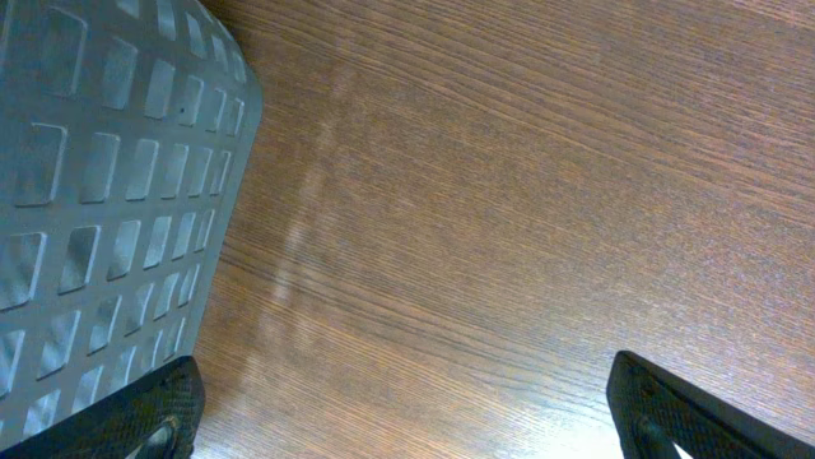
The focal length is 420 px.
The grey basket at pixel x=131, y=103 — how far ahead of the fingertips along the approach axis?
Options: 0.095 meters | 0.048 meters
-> 0.095 meters
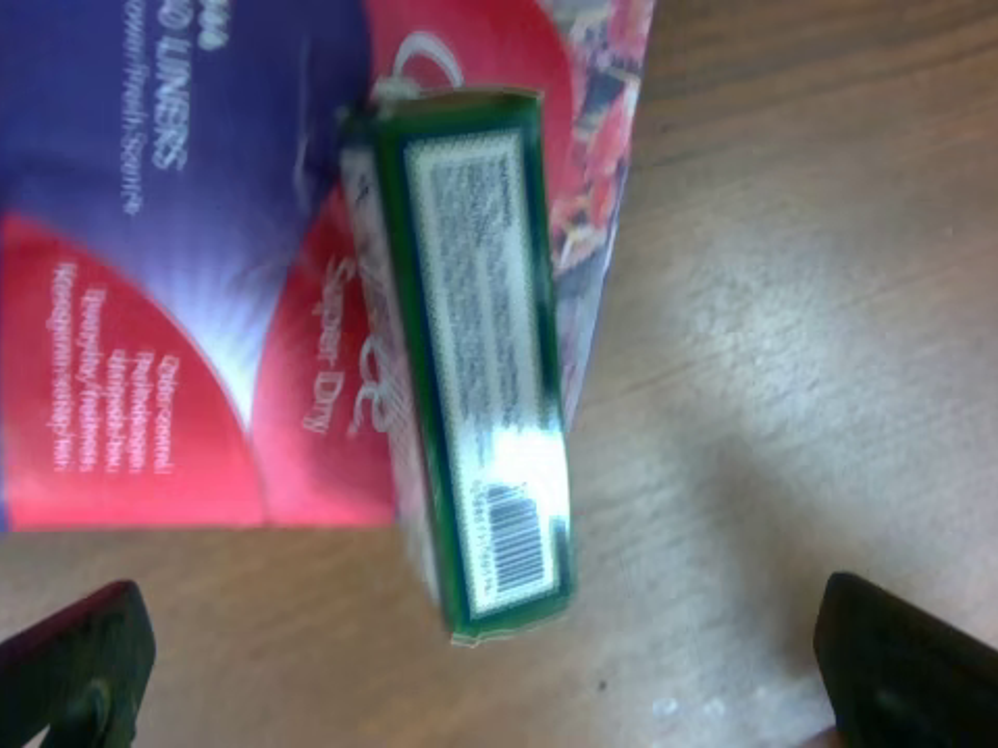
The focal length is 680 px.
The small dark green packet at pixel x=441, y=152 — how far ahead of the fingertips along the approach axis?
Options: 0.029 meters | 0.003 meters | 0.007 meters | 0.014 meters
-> 0.029 meters
